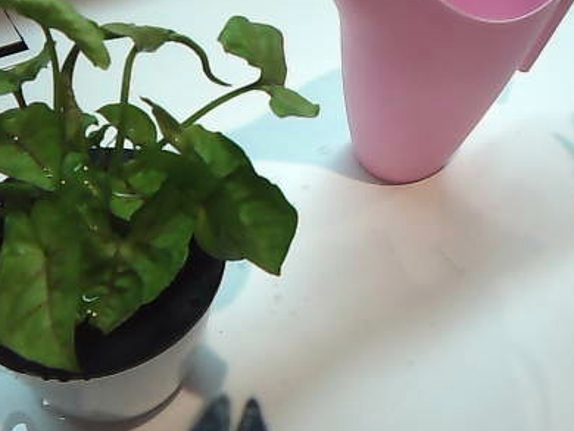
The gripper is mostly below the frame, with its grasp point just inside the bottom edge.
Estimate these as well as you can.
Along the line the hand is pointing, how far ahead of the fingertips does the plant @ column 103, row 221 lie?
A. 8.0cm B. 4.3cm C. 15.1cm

C. 15.1cm

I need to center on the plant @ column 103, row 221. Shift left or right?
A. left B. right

A. left

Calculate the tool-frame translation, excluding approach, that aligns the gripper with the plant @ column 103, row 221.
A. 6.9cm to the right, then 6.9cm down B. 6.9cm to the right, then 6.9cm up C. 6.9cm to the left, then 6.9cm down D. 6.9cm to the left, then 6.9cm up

C. 6.9cm to the left, then 6.9cm down

